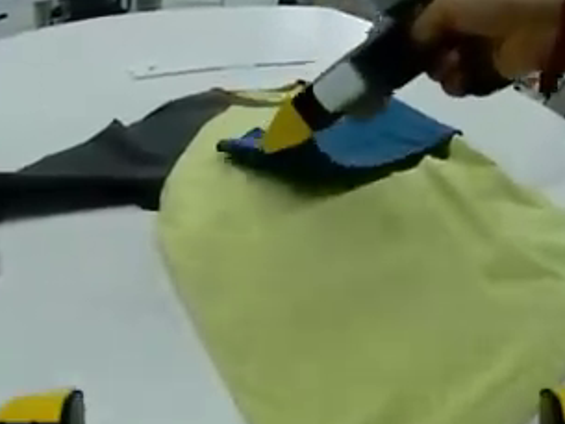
Operator: As seen in the photo, which lies farther from the camera: pixel [175, 302] or pixel [273, 158]? Reply in plain English.
Robot: Pixel [273, 158], I'd say.
Operator: Could you work out the distance between pixel [158, 24] and pixel [75, 93]? Reply in plain English.
Robot: About 45.1 cm, straight-line.
Operator: From this vantage point, how far off is pixel [552, 324]? Reply in plain English.
Robot: Maybe 21.3 cm.
Operator: What's the range from the camera to pixel [364, 337]? Reply in plain English.
Robot: It's 20.2 cm away.
Operator: Let me know the depth of pixel [75, 93]. Reply in plain English.
Robot: The camera is 45.1 cm from pixel [75, 93].
Operator: Is pixel [158, 24] less than 50 cm away from where the picture was taken?
Robot: No
Operator: How far away from the viewer does pixel [401, 137] sit? Reply in plain English.
Robot: I'd estimate 39.4 cm.
Operator: distance from pixel [364, 337] to pixel [175, 302]? Reply in plain English.
Robot: The distance is about 10.7 cm.
